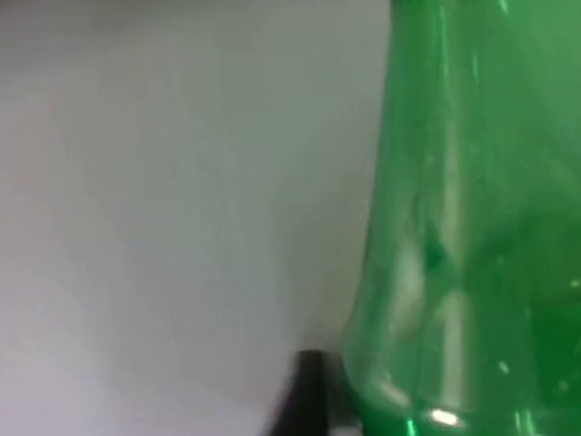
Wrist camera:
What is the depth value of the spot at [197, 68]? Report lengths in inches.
4.3 in

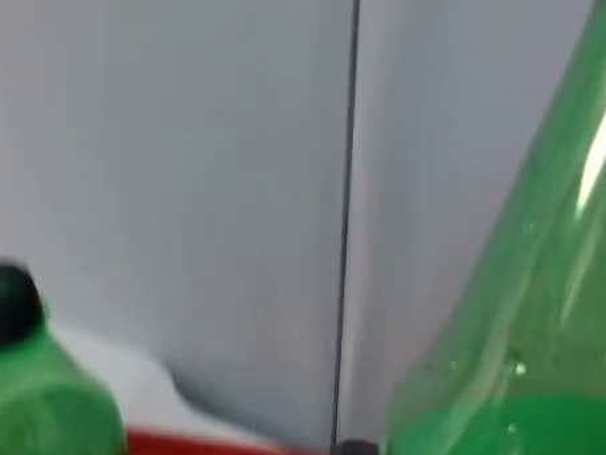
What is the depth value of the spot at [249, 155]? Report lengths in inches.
15.9 in

